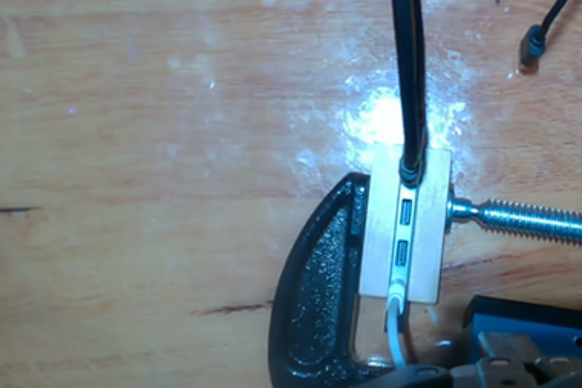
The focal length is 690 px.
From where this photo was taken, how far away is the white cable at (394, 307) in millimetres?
329 millimeters
